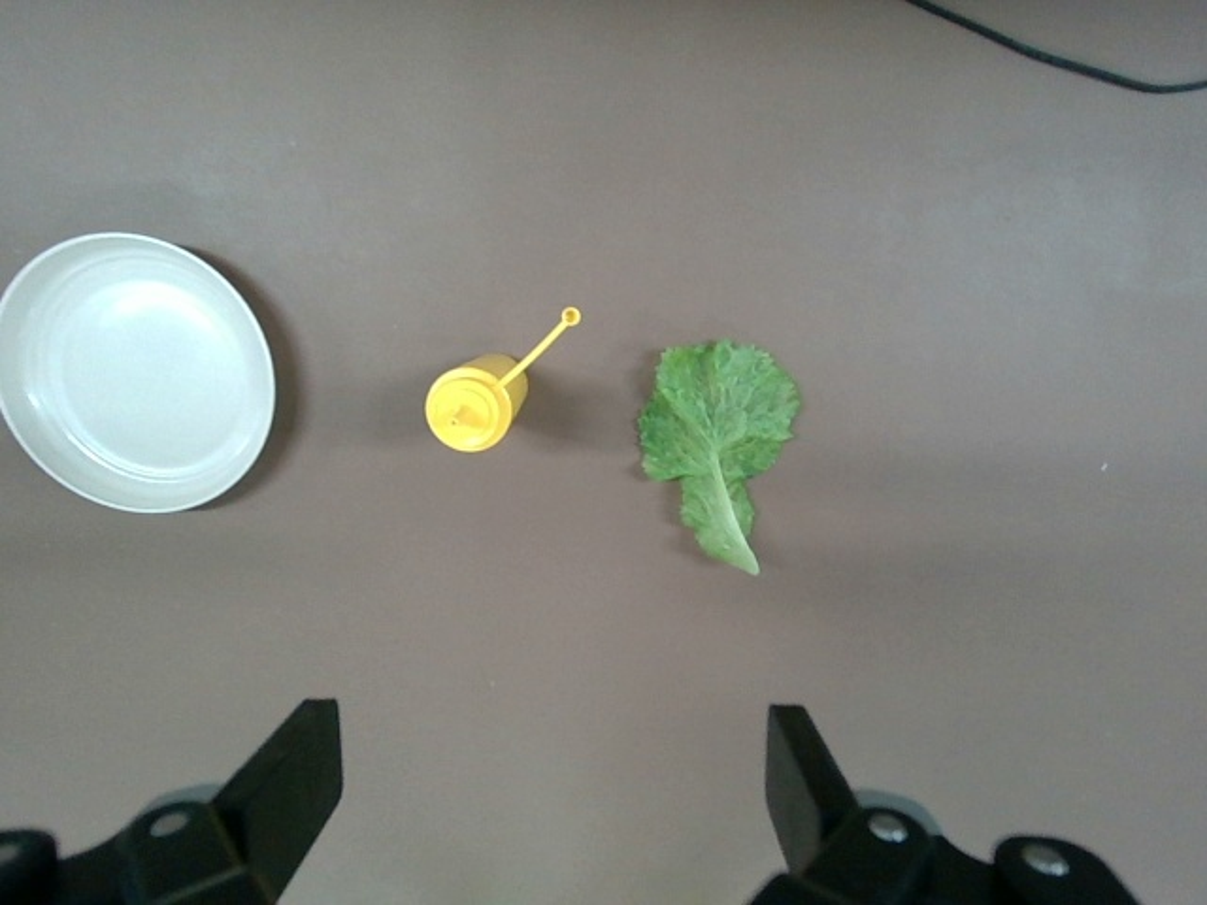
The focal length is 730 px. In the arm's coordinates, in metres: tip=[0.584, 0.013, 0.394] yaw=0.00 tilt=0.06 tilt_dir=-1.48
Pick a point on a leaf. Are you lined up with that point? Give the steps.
Leaf: at (713, 425)
Where the gripper would land: (585, 444)
Offset right in the image: about 0.093 m
Offset up in the image: about 0.017 m
Image right, in the arm's axes = (cos(yaw), sin(yaw)) = (cos(0.00), sin(0.00)) = (1.000, 0.000)
Image up, in the arm's axes = (-sin(yaw), cos(yaw)) = (0.000, 1.000)
Move = offset right * image right + offset up * image up = 0.093 * (1.000, 0.000) + 0.017 * (0.000, 1.000) = (0.093, 0.017) m
Goal = tip + move = (0.584, 0.013) + (0.093, 0.017) = (0.677, 0.030) m
Distance to move = sqrt(0.093^2 + 0.017^2) = 0.095 m
Lined up (within 0.02 m)? 0.095 >= 0.02, so no
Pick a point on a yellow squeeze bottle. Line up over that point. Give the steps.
Yellow squeeze bottle: at (472, 406)
Where the gripper would land: (585, 444)
Offset right in the image: about -0.058 m
Offset up in the image: about 0.046 m
Image right, in the arm's axes = (cos(yaw), sin(yaw)) = (cos(0.00), sin(0.00)) = (1.000, 0.000)
Image up, in the arm's axes = (-sin(yaw), cos(yaw)) = (0.000, 1.000)
Move = offset right * image right + offset up * image up = -0.058 * (1.000, 0.000) + 0.046 * (0.000, 1.000) = (-0.058, 0.046) m
Goal = tip + move = (0.584, 0.013) + (-0.058, 0.046) = (0.526, 0.059) m
Distance to move = sqrt((-0.058)^2 + 0.046^2) = 0.074 m
Lined up already (within 0.02 m)? 0.074 >= 0.02, so no
